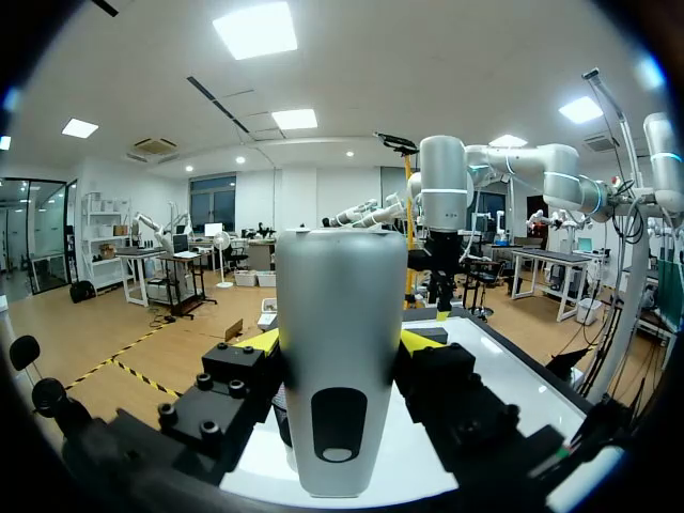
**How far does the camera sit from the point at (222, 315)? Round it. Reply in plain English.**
Maybe 2.4 m.

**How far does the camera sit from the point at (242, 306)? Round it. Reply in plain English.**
Maybe 2.7 m.

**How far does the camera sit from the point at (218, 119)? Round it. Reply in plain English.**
Maybe 2.4 m.

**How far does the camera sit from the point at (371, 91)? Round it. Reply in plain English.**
Maybe 2.2 m.

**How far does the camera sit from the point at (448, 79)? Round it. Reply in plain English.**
Maybe 1.7 m.

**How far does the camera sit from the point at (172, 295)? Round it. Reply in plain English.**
Maybe 2.3 m.

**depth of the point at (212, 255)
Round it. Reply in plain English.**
Estimated at 4.8 m.

